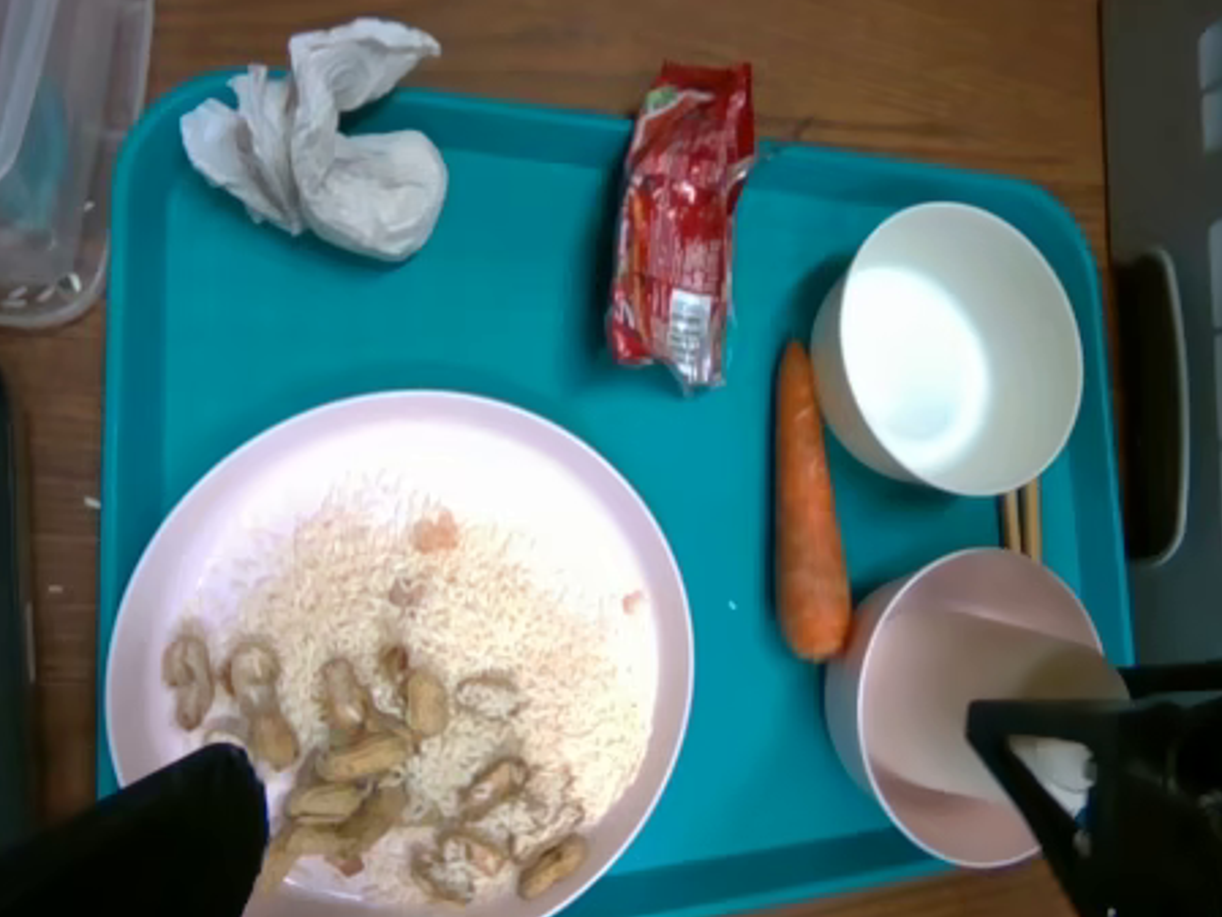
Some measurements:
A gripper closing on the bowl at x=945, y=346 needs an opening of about 11.4 centimeters.
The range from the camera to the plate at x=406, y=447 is 30.6 centimeters.
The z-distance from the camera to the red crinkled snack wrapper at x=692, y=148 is 34.8 centimeters.
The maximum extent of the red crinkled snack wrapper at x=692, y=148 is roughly 11.6 centimeters.
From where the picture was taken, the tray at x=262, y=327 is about 30.4 centimeters away.
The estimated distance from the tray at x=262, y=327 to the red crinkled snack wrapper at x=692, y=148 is 17.4 centimeters.
